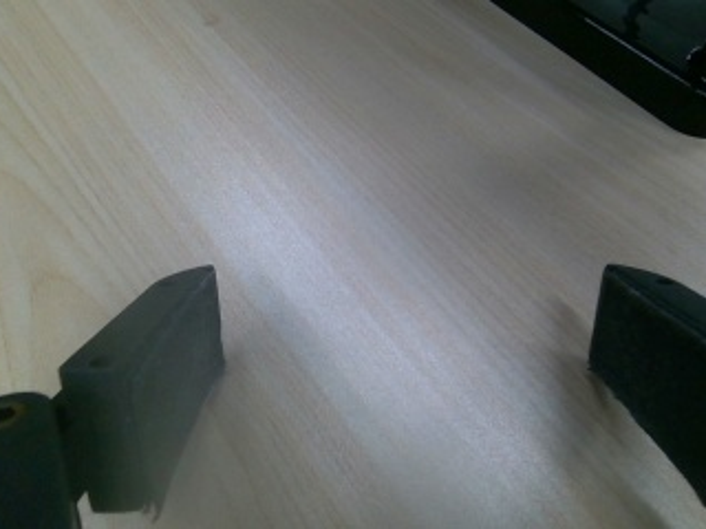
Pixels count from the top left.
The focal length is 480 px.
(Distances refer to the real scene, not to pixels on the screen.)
Distance (pixel x=190, y=258, pixel x=539, y=201) - 8.8 centimeters
point-to-point distance pixel x=654, y=51–pixel x=678, y=311 - 9.4 centimeters
camera depth of pixel x=71, y=236 - 12.1 centimeters
pixel x=521, y=236 → pixel x=296, y=411 length - 6.7 centimeters
